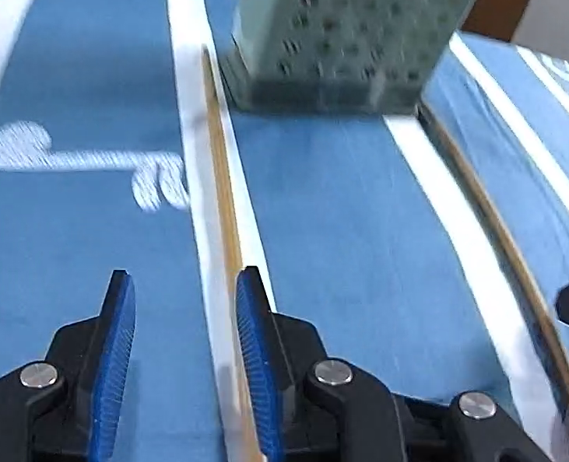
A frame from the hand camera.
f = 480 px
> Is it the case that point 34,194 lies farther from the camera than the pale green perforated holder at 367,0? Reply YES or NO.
NO
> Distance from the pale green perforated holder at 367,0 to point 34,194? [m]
Estimated: 0.188 m.
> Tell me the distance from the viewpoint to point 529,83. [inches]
Point 529,83 sits about 16.8 in away.
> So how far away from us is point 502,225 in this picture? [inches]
Roughly 10.1 in from the viewpoint.
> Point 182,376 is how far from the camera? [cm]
It's roughly 16.1 cm from the lens.
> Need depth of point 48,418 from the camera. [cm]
That's 6.9 cm.
